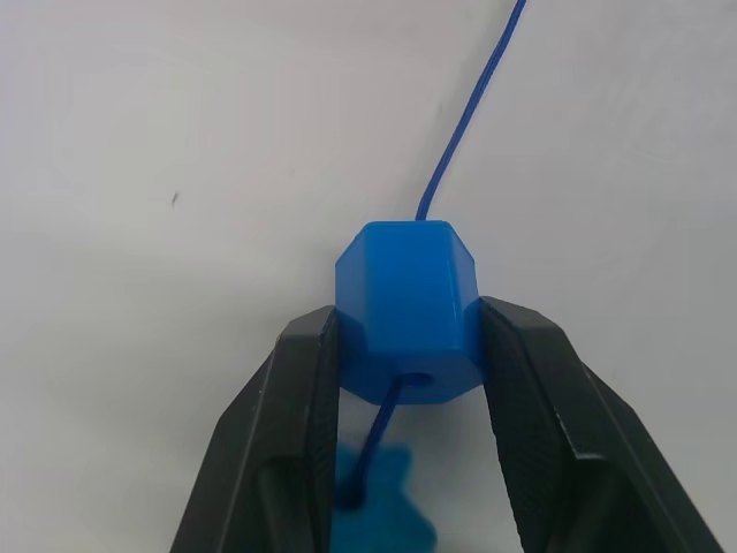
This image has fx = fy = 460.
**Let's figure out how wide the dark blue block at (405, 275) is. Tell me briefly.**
Around 2.8 cm across.

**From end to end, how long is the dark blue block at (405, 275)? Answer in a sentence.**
My estimate is 3.9 cm.

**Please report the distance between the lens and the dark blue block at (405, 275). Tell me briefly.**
About 9.0 cm from the camera.

